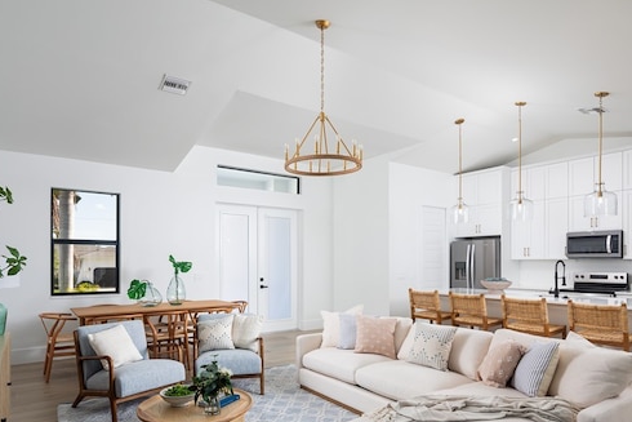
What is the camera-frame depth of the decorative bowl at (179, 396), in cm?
296.7
